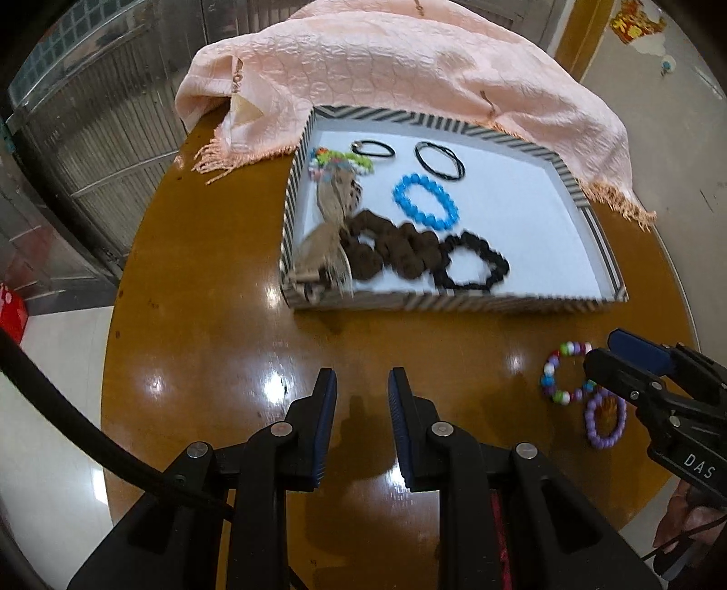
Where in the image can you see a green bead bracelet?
(358,161)

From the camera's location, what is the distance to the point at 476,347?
199 mm

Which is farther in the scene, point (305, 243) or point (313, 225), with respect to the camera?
point (313, 225)

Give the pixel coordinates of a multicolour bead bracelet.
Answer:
(561, 375)

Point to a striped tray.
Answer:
(455,302)

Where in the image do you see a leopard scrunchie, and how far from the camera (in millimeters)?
[325, 250], 153 millimeters

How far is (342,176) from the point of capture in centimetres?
20.7

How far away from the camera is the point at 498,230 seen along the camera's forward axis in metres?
0.24

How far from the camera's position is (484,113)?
0.32 m

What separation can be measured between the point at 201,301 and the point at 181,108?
342 mm

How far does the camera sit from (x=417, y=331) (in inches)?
7.91

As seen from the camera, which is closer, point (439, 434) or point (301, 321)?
point (439, 434)

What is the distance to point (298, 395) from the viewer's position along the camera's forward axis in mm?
176

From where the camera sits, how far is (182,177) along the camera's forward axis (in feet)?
0.83

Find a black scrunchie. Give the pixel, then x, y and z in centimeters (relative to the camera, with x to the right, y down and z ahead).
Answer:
(475, 268), at (9.5, -3.1, 22.4)

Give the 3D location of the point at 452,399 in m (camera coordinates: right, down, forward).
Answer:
(0.062, 0.067, 0.182)

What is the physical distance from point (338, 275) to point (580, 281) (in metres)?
0.26

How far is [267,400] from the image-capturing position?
0.17 m

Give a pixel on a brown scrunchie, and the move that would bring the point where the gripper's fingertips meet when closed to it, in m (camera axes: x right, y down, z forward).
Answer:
[391, 248], offset (0.020, -0.075, 0.067)

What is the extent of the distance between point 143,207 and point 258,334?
1.00 m

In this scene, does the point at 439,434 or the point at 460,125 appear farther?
the point at 460,125

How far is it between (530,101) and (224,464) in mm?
498

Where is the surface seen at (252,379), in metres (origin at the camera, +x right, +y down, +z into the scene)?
(-0.077, 0.052, 0.177)
